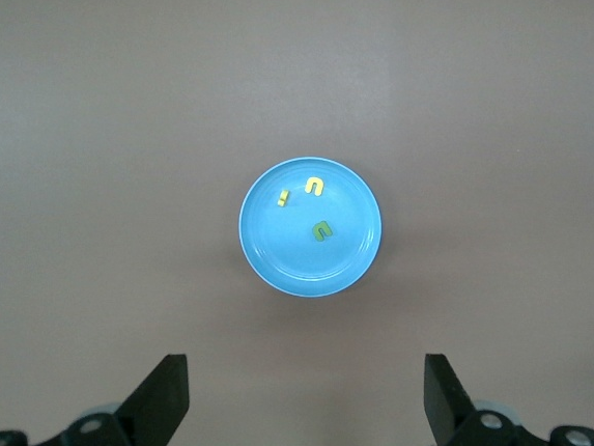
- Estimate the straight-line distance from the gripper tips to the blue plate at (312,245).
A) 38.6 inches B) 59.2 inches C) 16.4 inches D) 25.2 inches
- C
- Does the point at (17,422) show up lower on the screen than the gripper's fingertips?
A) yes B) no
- A
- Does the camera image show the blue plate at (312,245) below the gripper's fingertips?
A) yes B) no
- B
